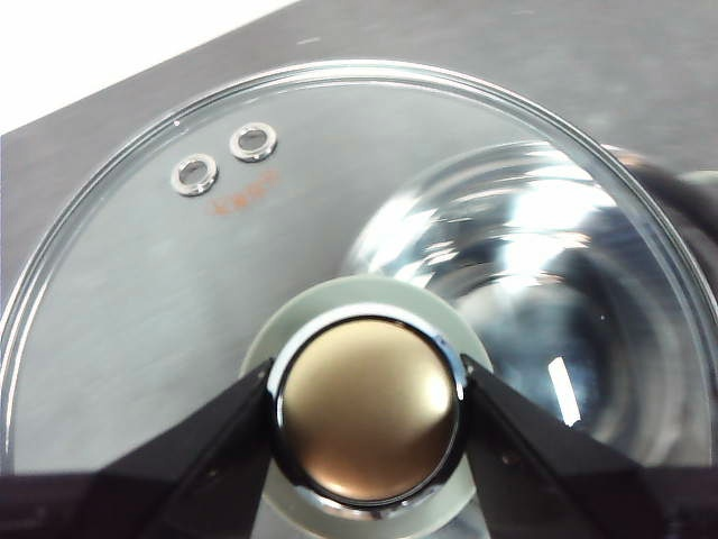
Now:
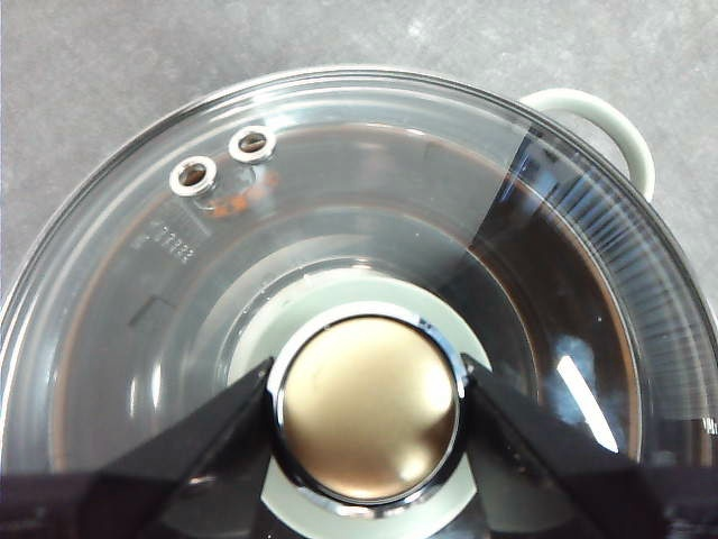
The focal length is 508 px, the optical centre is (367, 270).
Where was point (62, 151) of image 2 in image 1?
[329, 181]
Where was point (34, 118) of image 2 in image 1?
[314, 157]
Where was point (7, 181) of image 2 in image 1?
[291, 195]
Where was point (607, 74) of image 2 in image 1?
out of view
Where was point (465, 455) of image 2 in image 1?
on the gripper
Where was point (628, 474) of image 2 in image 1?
on the gripper
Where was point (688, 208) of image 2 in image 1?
out of view
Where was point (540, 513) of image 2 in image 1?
on the gripper
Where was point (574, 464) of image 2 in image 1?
on the gripper
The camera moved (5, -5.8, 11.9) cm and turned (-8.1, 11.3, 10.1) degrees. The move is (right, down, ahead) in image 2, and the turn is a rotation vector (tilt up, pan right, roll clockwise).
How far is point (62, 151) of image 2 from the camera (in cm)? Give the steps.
In image 1: (329, 181)
Lens distortion: small
With the camera's turn undone = (329, 181) rotated by (8.1, -11.3, -10.1) degrees = (199, 118)
Shift in x = 199 − 62 = 137 px
Pixels from centre = 199 − 367 = -168 px
Depth = (focal length × move right − pixels from centre × move ahead) ÷ shift = (508 × 5 − (-168) × 11.9) ÷ 137 = (2540 − (-1999.2)) ÷ 137 = 4539.2 ÷ 137 = 33.1 cm
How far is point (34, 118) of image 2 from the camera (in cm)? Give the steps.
In image 1: (314, 157)
Lens distortion: small
With the camera's turn undone = (314, 157) rotated by (8.1, -11.3, -10.1) degrees = (177, 93)
Shift in x = 177 − 34 = 143 px
Pixels from centre = 177 − 367 = -190 px
Depth = (focal length × move right − pixels from centre × move ahead) ÷ shift = (508 × 5 − (-190) × 11.9) ÷ 143 = (2540 − (-2261)) ÷ 143 = 4801 ÷ 143 = 33.6 cm
